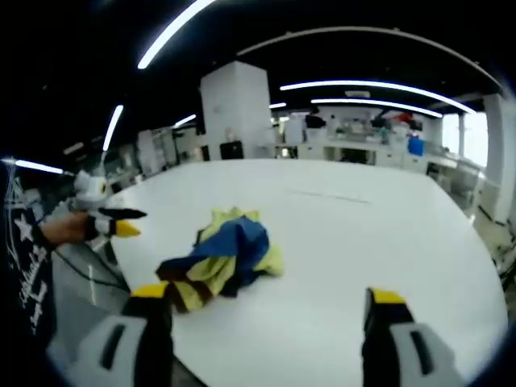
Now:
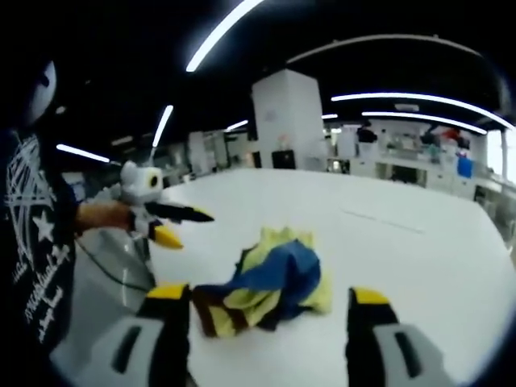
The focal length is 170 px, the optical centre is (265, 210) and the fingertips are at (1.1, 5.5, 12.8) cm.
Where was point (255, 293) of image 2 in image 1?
[214, 264]
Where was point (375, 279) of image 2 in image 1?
[326, 247]
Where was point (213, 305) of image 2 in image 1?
[178, 280]
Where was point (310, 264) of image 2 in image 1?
[257, 234]
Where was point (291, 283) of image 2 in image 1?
[243, 250]
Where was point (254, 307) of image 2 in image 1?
[214, 276]
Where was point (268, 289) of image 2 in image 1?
[223, 259]
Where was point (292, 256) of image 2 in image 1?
[240, 228]
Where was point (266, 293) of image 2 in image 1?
[223, 263]
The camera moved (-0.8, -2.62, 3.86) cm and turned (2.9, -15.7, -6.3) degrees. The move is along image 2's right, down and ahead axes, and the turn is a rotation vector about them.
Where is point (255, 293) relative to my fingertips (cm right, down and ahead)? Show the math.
In image 1: (214, 264)
Lens distortion: too large to triangulate
Estimated depth ≈ 22.8 cm
Right of the camera ≈ -1.4 cm
Down from the camera ≈ 12.3 cm
From the fingertips = (right, down, depth) - fingertips = (-1.4, 12.3, 22.8) - (1.1, 5.5, 12.8) = (-2.5, 6.8, 10.0) cm
Is that point where the fingertips would close? no
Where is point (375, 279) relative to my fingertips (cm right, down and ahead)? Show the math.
In image 1: (326, 247)
Lens distortion: too large to triangulate
Estimated depth ≈ 24.3 cm
Right of the camera ≈ 20.0 cm
Down from the camera ≈ 12.6 cm
From the fingertips = (right, down, depth) - fingertips = (20.0, 12.6, 24.3) - (1.1, 5.5, 12.8) = (18.9, 7.1, 11.5) cm
Is that point where the fingertips would close? no
